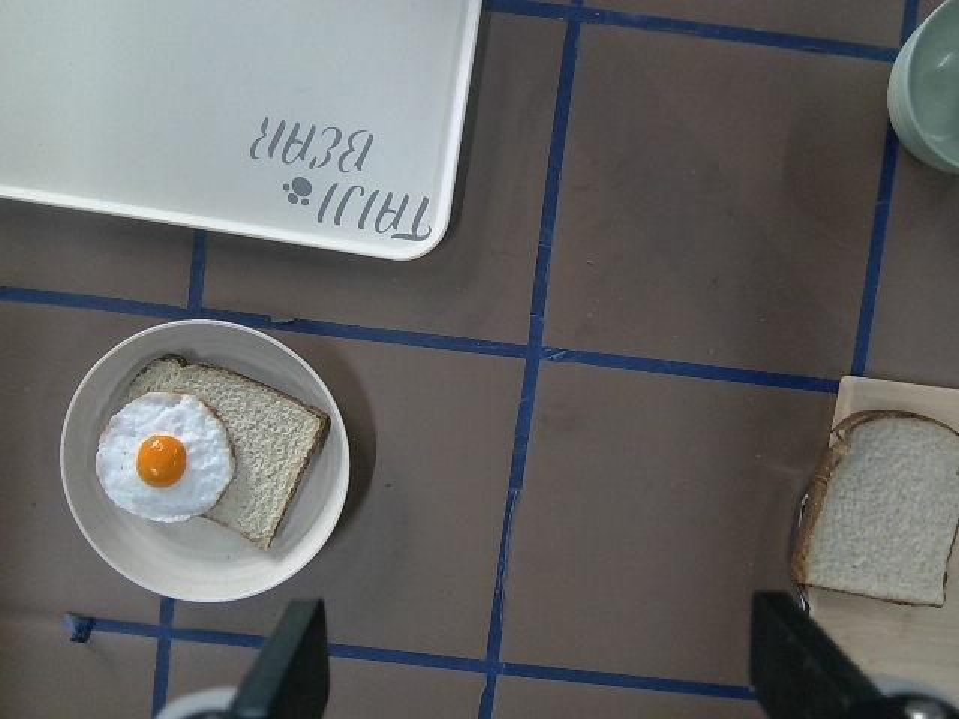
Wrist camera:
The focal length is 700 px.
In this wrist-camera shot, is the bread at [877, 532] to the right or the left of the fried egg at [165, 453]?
right
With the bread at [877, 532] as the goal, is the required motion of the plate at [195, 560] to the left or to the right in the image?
right
